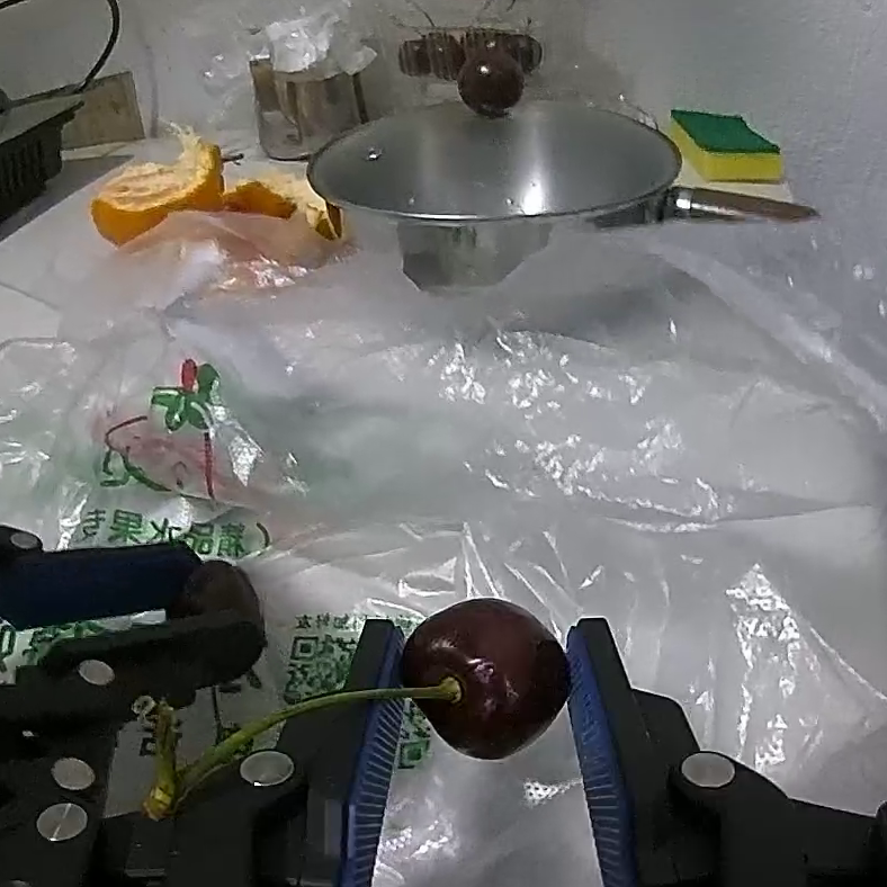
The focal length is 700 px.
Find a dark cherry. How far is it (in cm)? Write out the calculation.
Pixel: (508, 666)
Endpoints: (445, 610), (532, 739)
Apparent span = √((532 − 445)² + (739 − 610)²) = 156 px
True span ≈ 2.6 cm
Distance from the camera = focal length × true span ÷ apparent span = 700 × 2.6 ÷ 156 = 11.7 cm
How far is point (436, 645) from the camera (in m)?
0.11
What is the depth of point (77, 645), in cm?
11.6
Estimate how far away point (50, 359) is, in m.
0.18
